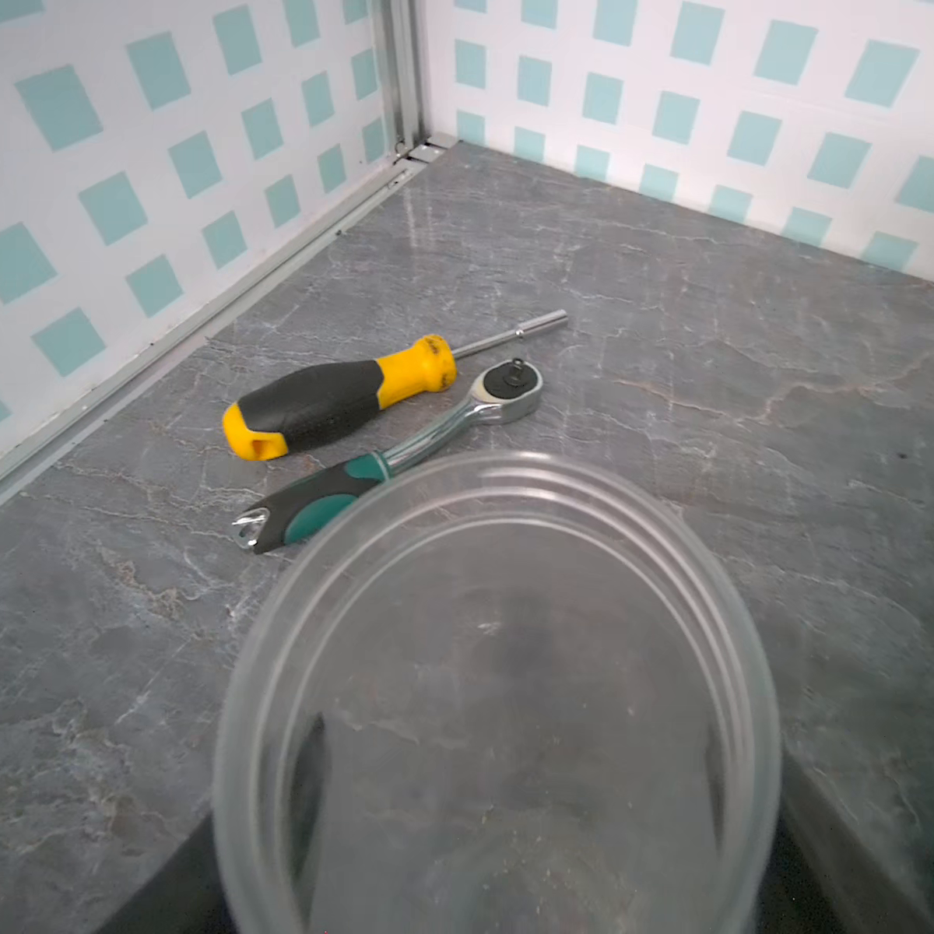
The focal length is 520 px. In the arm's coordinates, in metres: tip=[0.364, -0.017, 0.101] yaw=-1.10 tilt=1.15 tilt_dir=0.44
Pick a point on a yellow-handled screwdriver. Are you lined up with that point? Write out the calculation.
Yellow-handled screwdriver: pixel (338, 397)
Where the gripper would land if lowered straight down: (488, 814)
Offset right in the picture ~ -0.071 m
Offset up in the picture ~ 0.144 m
Picture right, in the arm's axes = (cos(yaw), sin(yaw)) = (cos(-1.10), sin(-1.10)) = (0.454, -0.891)
Picture up, in the arm's axes = (-sin(yaw), cos(yaw)) = (0.891, 0.454)
Move = offset right * picture right + offset up * picture up = -0.071 * (0.454, -0.891) + 0.144 * (0.891, 0.454) = (0.096, 0.129) m
Target = tip + move = (0.364, -0.017) + (0.096, 0.129) = (0.460, 0.112) m
Length of the move = sqrt(0.096**2 + 0.129**2) = 0.161 m
Lined up (within 0.02 m)? 0.161 >= 0.02, so no
